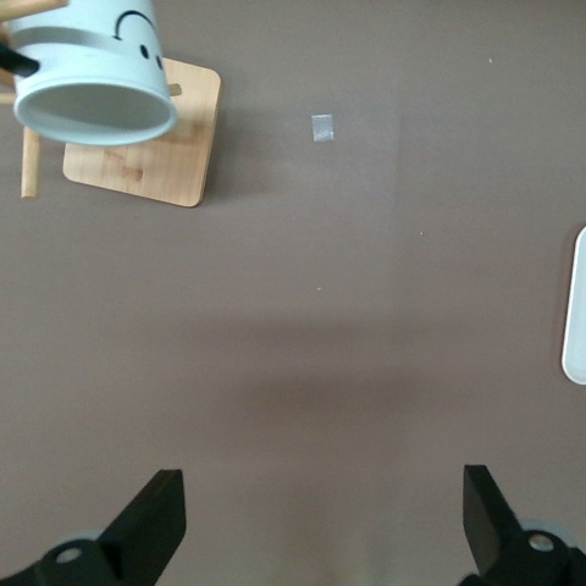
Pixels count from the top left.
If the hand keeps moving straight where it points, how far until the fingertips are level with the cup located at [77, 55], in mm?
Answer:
About 120 millimeters, forward only.
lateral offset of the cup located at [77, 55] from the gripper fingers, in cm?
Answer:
14.9 centimeters left to line up with the cup located at [77, 55].
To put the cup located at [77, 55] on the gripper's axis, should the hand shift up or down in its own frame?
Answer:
To aim directly at the cup located at [77, 55], the end effector must shift, in its own frame, up.
